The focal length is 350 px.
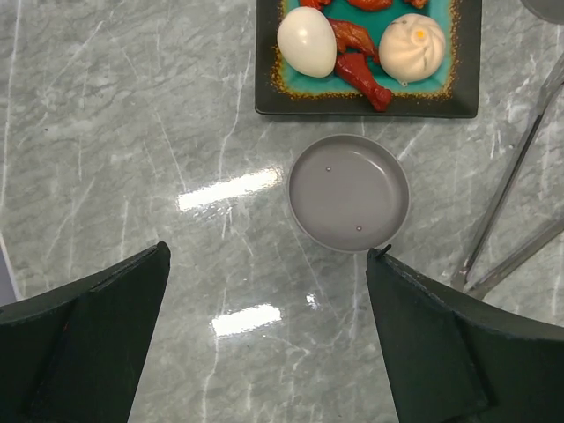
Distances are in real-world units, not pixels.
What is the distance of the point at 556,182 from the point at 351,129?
0.692ft

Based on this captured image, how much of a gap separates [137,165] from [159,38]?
0.128 metres

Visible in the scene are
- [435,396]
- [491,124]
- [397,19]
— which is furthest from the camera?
[491,124]

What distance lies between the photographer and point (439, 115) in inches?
12.50

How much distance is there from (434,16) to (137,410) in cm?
48.4

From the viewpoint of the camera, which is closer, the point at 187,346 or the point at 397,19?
the point at 397,19

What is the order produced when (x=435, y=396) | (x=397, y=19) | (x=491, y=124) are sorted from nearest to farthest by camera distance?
(x=435, y=396)
(x=397, y=19)
(x=491, y=124)

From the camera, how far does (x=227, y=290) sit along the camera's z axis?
0.342 metres

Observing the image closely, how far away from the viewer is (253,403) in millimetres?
343

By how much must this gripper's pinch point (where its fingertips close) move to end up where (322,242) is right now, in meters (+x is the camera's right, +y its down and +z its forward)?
(0.045, 0.009, 0.169)

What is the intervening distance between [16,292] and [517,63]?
552mm

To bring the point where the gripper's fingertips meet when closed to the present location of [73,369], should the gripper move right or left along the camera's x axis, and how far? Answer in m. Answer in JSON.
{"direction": "left", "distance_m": 0.044}

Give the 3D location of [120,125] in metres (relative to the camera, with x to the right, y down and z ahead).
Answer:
(-0.160, -0.088, 0.342)

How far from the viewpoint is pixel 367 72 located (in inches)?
12.19

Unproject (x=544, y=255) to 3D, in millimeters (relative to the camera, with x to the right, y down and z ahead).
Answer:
(262, 41, 339)

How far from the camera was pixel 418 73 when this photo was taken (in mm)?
306

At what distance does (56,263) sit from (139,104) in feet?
0.592

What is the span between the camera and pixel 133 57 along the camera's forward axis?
0.341m

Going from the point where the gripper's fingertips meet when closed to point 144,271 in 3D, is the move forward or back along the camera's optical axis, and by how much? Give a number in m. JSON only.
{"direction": "back", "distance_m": 0.025}

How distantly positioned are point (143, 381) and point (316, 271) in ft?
0.676

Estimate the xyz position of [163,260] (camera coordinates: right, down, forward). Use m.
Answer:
(-0.050, 0.020, 0.145)

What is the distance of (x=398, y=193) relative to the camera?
338 millimetres

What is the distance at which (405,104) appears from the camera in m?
0.319

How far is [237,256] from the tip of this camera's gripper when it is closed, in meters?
0.197

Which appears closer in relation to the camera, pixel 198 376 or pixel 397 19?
pixel 397 19

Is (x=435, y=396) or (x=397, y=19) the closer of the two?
(x=435, y=396)

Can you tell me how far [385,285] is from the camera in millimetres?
123
